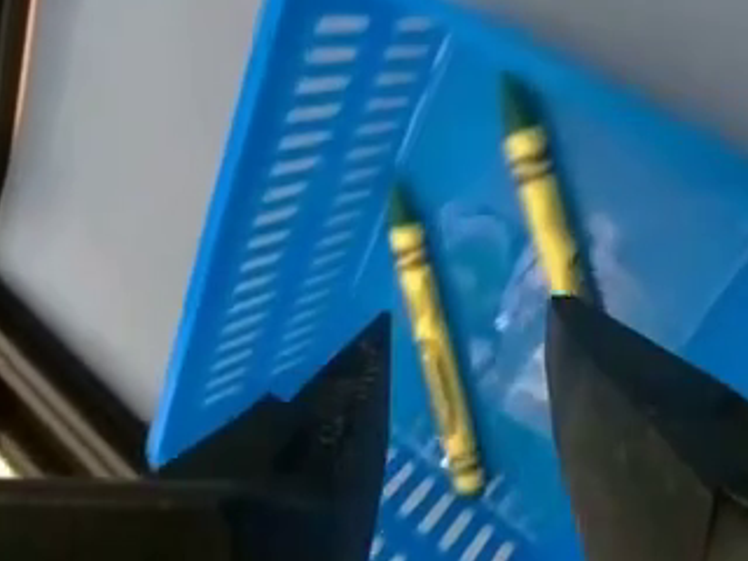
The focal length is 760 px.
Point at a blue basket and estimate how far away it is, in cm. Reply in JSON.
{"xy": [739, 272], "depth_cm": 16.2}
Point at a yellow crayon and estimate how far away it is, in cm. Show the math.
Pixel: (407, 232)
Opposite edges: (395, 190), (471, 494)
Size in pixels = √((471 − 395)² + (494 − 190)²) = 313 px
Real size ≈ 8.7 cm
Distance from the camera = focal length × real size / size in pixels = 760 × 8.7 / 313 = 21.1 cm
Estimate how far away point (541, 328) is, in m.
0.192
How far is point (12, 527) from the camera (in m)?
0.035
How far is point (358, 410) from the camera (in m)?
0.073
